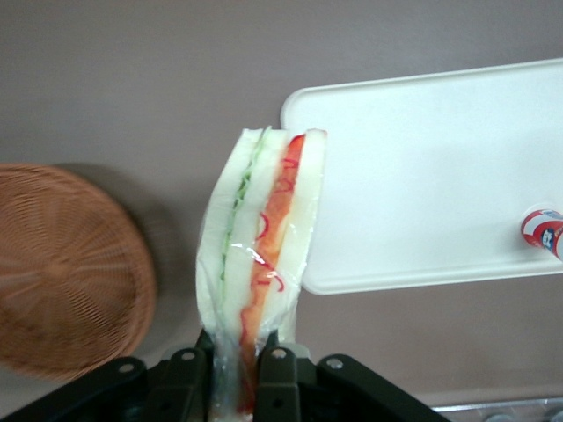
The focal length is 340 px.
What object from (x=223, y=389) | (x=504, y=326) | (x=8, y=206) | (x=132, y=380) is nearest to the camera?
(x=132, y=380)

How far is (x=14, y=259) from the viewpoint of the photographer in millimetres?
465

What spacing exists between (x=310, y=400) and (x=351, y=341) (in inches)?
16.39

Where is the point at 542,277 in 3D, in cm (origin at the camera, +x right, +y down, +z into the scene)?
(35.0, 8.4, 45.9)

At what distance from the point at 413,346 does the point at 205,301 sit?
44.1cm

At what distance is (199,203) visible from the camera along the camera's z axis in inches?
17.77

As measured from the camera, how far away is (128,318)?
1.544ft

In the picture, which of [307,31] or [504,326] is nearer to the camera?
[307,31]

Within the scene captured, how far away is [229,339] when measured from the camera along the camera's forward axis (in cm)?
13.6

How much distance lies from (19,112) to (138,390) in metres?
0.474

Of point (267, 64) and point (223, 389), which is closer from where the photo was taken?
point (223, 389)

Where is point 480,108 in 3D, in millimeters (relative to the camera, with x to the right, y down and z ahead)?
(238, -130, 411)

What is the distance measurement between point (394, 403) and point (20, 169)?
0.459 meters

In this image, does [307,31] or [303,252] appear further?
[307,31]

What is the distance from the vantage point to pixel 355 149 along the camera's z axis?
0.427m

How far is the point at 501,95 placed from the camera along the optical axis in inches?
15.99

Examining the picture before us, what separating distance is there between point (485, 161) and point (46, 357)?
64.4 cm

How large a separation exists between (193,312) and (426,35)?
1.531 feet

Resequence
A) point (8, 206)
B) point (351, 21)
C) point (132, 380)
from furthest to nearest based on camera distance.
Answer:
point (8, 206) > point (351, 21) > point (132, 380)

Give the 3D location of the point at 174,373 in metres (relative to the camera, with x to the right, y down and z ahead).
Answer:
(-0.034, 0.049, 0.105)

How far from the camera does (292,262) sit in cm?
14.5

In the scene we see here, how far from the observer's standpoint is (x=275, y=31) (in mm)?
400

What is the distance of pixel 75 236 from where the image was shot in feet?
1.480
